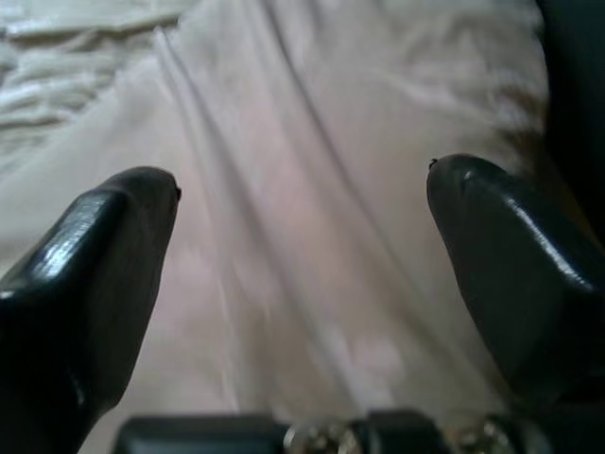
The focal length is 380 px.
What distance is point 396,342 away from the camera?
0.163 meters

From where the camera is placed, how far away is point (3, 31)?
0.516 metres

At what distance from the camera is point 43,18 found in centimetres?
52.7

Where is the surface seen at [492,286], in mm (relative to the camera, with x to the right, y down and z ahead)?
(38, 12, 74)

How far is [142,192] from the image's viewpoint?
78mm

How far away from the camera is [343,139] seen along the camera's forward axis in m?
0.237

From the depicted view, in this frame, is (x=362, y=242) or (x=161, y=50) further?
(x=161, y=50)

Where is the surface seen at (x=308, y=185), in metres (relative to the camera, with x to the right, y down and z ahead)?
(0.004, -0.022, 0.215)

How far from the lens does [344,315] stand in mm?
169

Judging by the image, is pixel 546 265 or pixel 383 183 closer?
pixel 546 265

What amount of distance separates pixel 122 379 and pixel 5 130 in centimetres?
33.3

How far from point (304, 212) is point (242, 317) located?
0.066 m

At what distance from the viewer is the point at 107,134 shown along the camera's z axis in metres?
0.261

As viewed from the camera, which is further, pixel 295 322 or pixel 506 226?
pixel 295 322

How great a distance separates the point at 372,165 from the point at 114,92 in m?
0.211

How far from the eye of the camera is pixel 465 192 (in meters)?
0.081

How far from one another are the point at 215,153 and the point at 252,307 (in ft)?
0.364

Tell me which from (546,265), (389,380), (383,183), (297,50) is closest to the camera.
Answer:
(546,265)

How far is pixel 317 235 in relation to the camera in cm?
19.3

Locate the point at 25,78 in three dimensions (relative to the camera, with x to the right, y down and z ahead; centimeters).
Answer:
(-30.8, -16.4, 42.2)

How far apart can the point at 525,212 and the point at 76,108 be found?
0.350 m

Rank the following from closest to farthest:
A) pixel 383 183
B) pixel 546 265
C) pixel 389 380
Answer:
pixel 546 265
pixel 389 380
pixel 383 183

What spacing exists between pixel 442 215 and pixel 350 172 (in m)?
0.131
